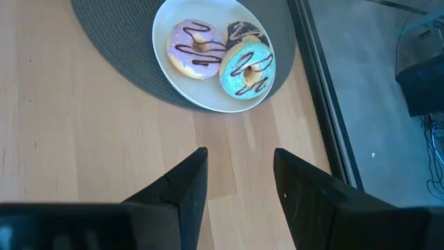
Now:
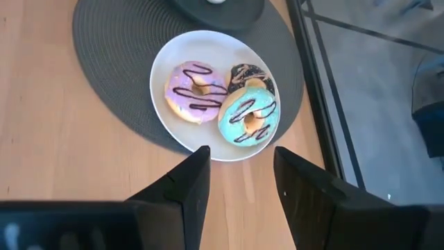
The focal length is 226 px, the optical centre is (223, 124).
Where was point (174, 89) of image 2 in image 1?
[176, 47]
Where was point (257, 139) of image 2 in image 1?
[256, 91]
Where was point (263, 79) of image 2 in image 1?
[258, 36]
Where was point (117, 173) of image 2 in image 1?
[131, 127]
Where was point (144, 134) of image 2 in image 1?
[151, 91]
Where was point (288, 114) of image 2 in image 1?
[282, 67]
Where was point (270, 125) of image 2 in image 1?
[267, 77]
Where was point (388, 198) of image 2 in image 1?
[372, 156]
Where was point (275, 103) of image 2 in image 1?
[271, 55]
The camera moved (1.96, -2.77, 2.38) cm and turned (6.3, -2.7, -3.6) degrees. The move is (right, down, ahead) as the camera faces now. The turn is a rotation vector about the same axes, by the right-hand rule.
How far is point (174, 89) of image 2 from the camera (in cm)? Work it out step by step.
Same point in image 1: (176, 47)
Lens distortion: small
Without the rotation = (176, 47) rotated by (-6.3, 2.7, 3.6) degrees = (192, 72)
Parallax in x = 192 - 174 = 18 px
Pixels from centre = 192 - 223 = -31 px
Depth = (focal length × move right - pixels from centre × move ahead) / parallax = (226 × 1.96 - (-31) × 2.38) / 18 = (442.96 - (-73.78)) / 18 = 516.74 / 18 = 28.7 cm
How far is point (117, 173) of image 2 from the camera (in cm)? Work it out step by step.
Same point in image 1: (131, 127)
Lens distortion: small
Without the rotation = (131, 127) rotated by (-6.3, 2.7, 3.6) degrees = (142, 146)
Parallax in y = 146 - 173 = -27 px
Pixels from centre = 146 - 124 = 22 px
Depth = (focal length × move down - pixels from centre × move ahead) / parallax = (226 × (-2.77) - 22 × 2.38) / (-27) = (-626.02 - 52.36) / (-27) = -678.38 / (-27) = 25.1 cm
